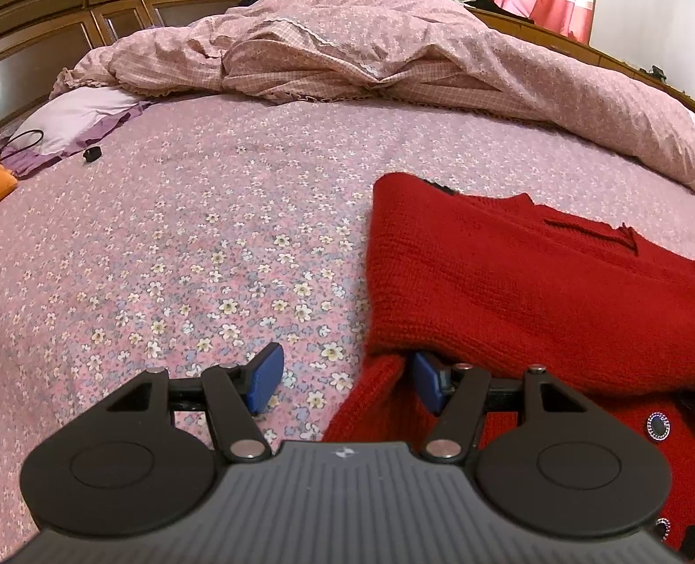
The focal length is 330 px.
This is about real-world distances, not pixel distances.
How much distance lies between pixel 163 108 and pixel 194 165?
0.34m

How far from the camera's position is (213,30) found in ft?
1.82

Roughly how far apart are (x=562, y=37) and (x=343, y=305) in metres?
2.50

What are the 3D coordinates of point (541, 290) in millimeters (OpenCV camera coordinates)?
(111, 6, 167)

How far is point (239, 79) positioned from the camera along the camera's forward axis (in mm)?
514

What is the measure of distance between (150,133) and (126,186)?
7.50 inches

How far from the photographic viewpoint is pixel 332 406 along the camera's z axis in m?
0.16

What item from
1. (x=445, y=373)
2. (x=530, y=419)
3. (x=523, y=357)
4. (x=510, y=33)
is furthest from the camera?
(x=510, y=33)

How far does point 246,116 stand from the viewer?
0.47 meters

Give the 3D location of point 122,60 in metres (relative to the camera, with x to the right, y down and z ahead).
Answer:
(-0.537, -0.521, 0.515)

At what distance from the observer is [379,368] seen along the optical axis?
14.4 cm

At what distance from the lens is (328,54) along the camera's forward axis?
1.600 ft

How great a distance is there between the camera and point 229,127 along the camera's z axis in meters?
0.43

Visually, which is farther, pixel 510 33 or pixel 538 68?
pixel 510 33

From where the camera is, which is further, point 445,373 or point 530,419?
point 445,373

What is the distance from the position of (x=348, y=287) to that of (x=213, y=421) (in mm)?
150

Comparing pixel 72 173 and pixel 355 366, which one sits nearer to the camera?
pixel 355 366

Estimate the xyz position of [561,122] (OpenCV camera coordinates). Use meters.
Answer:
(0.411, -0.302, 0.483)

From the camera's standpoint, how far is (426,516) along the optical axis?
0.04 metres

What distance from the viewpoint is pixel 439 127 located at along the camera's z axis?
1.463 feet

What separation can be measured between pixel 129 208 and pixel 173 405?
0.27 metres

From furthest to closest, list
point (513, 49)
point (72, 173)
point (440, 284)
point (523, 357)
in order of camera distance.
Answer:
1. point (513, 49)
2. point (72, 173)
3. point (440, 284)
4. point (523, 357)

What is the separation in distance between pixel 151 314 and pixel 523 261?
0.24 metres
